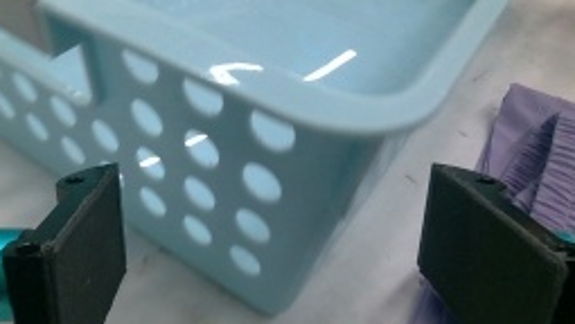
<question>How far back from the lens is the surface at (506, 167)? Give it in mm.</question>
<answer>Approx. 200 millimeters.</answer>
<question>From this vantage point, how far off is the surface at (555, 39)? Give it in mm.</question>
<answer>Approx. 301 millimeters.</answer>
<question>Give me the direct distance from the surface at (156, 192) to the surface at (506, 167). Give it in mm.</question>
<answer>Approx. 143 millimeters.</answer>
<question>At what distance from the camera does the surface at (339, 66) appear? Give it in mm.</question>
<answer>Approx. 232 millimeters.</answer>
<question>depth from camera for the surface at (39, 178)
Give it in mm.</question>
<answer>Approx. 155 millimeters.</answer>
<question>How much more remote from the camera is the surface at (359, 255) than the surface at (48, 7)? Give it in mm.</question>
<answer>Approx. 78 millimeters.</answer>
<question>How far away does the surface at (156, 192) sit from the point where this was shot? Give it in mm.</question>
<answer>Approx. 118 millimeters.</answer>
